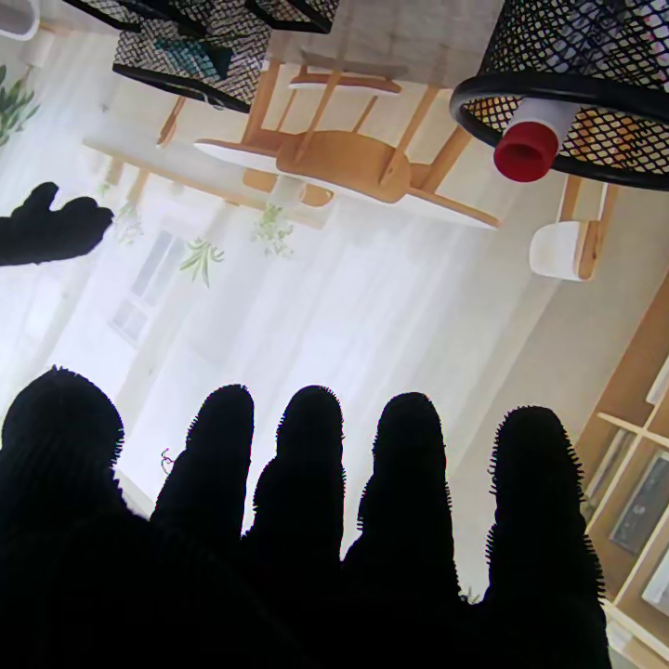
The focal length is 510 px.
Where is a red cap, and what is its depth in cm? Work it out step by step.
Location: (527, 147)
Endpoints: (501, 140), (551, 163)
Apparent span = √((551 − 501)² + (163 − 140)²) = 55 px
True span ≈ 1.4 cm
Depth = focal length × true span / apparent span = 510 × 1.4 / 55 = 13.0 cm
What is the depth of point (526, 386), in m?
0.40
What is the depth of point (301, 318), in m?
0.52
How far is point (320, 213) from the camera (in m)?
0.53
